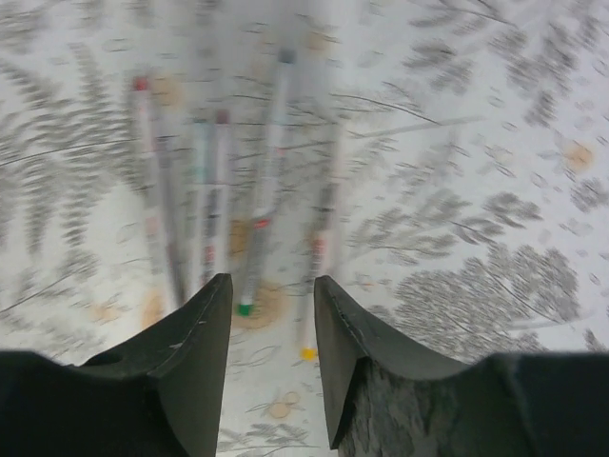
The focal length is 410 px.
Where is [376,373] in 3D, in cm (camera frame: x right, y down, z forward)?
(1.1, 2.3, 6.6)

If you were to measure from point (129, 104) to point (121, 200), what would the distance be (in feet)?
0.159

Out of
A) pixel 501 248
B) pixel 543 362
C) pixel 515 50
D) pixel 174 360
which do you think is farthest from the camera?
pixel 501 248

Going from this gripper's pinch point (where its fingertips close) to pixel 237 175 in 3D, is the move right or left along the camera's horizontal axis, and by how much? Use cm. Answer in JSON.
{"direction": "left", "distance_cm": 2.3}

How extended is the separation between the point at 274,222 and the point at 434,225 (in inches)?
3.42

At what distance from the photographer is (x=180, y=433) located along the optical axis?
6.9 cm

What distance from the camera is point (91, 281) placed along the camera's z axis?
212 millimetres

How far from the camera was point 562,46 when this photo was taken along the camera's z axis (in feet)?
0.714

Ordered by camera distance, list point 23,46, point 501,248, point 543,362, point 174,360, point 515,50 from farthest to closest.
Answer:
point 501,248 > point 515,50 > point 23,46 > point 174,360 > point 543,362

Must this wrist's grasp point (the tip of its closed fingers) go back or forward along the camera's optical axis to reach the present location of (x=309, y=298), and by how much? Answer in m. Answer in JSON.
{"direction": "forward", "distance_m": 0.080}

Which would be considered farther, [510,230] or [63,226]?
[510,230]

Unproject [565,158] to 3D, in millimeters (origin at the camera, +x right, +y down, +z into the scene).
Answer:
(140, -37, 230)

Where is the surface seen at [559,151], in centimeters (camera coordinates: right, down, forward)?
(13.6, -4.1, 22.9)

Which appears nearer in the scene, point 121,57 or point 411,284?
point 121,57

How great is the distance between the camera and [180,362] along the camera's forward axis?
7.1 centimetres

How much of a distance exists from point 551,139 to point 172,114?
19.8 centimetres

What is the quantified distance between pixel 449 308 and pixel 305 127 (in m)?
0.130

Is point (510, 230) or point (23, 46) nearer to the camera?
point (23, 46)

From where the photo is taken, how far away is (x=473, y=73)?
21.5cm

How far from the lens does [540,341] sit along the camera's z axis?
25.1cm

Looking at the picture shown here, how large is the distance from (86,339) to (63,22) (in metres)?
0.163

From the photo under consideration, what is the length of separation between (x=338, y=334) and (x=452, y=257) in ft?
0.510

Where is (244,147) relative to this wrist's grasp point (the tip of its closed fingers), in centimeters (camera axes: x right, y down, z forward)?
(-1.9, -6.1, 5.9)

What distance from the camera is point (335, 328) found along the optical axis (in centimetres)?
10.2

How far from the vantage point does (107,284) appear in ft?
0.701

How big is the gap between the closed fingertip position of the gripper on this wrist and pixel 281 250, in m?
0.073

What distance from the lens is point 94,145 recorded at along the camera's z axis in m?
0.199
